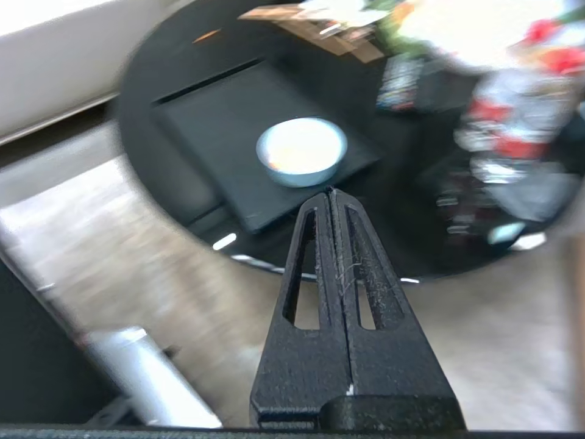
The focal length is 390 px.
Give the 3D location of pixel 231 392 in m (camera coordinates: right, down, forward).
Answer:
(-0.135, 0.379, 0.861)

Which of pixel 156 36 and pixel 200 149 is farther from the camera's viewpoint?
pixel 156 36

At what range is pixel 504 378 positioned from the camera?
86.1 cm

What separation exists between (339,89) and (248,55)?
0.220m

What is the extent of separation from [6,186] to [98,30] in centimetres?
56.1

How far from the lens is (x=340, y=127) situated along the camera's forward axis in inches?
27.56

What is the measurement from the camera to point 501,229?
58.0 cm

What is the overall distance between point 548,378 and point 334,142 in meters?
0.729

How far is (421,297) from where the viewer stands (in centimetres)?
98.1

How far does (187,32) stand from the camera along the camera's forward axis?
897 mm

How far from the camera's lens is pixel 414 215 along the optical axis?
59.6cm

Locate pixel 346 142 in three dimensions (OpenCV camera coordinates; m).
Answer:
(0.091, -0.131, 0.675)

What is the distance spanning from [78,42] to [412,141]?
0.967m

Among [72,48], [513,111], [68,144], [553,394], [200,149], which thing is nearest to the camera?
[513,111]

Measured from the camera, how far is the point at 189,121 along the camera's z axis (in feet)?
2.330

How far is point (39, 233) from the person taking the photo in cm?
112.3

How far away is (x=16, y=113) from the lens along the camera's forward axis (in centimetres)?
111.8

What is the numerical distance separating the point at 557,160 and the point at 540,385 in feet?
1.675

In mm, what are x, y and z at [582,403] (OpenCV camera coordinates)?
(618, 393, 824)

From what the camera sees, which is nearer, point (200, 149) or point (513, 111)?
point (513, 111)

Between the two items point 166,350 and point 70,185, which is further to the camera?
point 70,185

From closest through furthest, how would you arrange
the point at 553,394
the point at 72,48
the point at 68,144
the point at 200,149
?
the point at 200,149
the point at 553,394
the point at 72,48
the point at 68,144

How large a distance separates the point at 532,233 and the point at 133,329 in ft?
2.818
